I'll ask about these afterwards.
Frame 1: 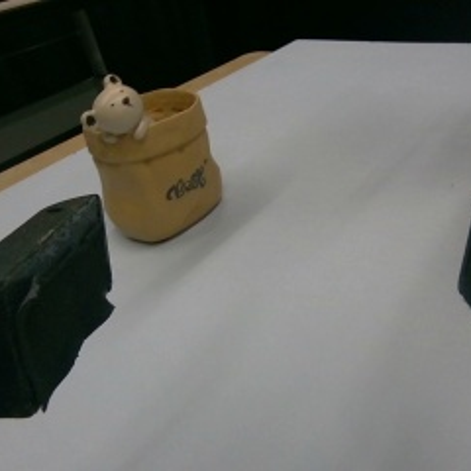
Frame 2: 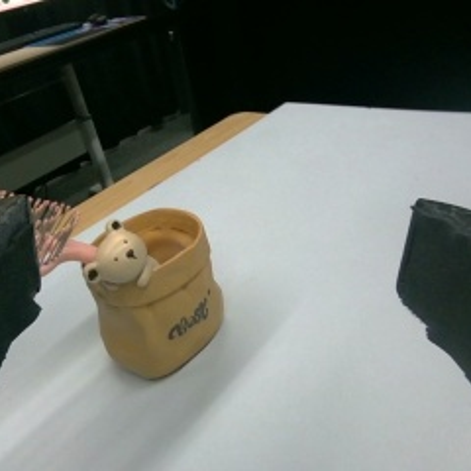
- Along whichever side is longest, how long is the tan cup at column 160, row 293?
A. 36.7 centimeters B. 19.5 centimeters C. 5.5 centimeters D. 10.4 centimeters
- D. 10.4 centimeters
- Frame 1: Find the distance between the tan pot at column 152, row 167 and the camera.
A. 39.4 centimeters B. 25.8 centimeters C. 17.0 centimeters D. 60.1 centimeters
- B. 25.8 centimeters
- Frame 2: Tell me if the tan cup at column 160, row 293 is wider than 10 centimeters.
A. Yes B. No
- B. No
